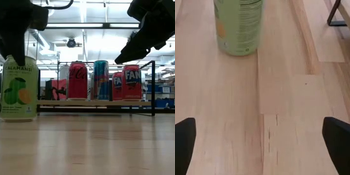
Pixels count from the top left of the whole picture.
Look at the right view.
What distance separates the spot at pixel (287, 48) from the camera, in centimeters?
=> Around 32.9 cm.
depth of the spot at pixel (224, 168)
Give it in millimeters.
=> The camera is 216 mm from the spot at pixel (224, 168).
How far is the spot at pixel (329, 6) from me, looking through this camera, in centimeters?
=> Looks like 40.3 cm.
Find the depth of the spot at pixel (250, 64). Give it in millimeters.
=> It's roughly 302 mm from the lens.
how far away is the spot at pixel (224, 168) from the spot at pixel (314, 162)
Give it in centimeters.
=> roughly 9.9 cm
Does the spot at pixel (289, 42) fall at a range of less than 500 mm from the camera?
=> Yes
